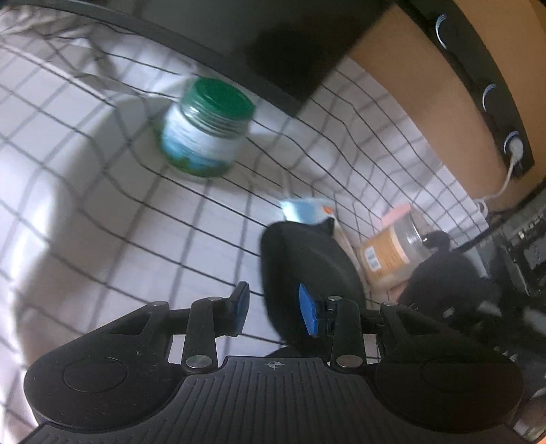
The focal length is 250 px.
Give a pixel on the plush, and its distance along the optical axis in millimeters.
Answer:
(440, 273), 174 millimeters

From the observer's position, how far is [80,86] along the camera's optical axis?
143 mm

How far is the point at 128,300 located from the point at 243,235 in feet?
0.399

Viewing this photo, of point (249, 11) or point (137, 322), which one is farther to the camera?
point (249, 11)

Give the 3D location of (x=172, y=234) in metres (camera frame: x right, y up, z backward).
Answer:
(-0.081, -0.009, -0.193)

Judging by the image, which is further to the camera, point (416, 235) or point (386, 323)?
point (416, 235)

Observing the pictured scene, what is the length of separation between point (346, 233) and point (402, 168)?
0.582ft

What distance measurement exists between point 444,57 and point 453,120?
4.80 inches

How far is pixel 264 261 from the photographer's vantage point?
0.751ft

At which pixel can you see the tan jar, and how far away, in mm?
(392,248), 273 mm

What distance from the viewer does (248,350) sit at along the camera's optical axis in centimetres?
17.4

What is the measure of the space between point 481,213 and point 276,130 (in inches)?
19.16

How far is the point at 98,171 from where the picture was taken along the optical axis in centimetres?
15.4

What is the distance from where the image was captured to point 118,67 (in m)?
0.235

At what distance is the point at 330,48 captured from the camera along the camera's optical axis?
0.629ft

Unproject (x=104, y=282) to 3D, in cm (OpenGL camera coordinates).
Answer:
(-11.2, -3.9, -13.8)

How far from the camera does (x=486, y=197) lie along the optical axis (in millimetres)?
433

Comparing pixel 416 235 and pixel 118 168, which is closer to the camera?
pixel 118 168

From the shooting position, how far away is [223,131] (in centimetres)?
19.7
